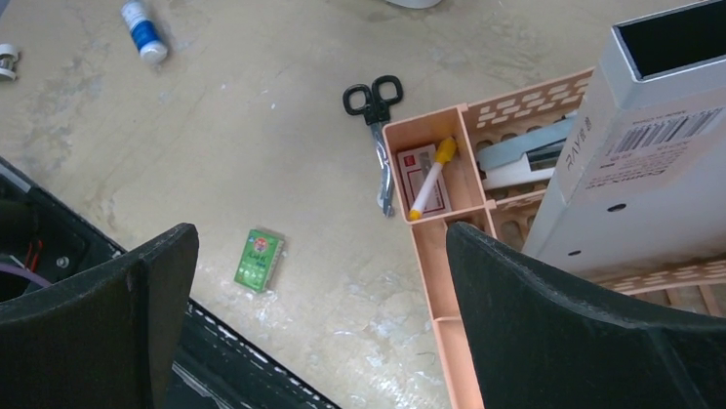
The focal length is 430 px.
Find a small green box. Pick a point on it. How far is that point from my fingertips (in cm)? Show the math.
Where the fingertips would meet: pixel (321, 230), depth ≈ 15.0 cm
Small green box: pixel (264, 245), depth ≈ 43.7 cm
Forward = object depth − fingertip depth = 43.7 − 15.0 = 28.7 cm
Right of the fingertips ≈ -6.1 cm
Down from the fingertips ≈ 4.5 cm
Distance = √(forward² + right² + down²) = √(28.7² + (-6.1)² + 4.5²) = 29.7 cm
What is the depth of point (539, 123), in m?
0.397
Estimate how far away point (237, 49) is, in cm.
50.8
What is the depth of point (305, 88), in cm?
47.5
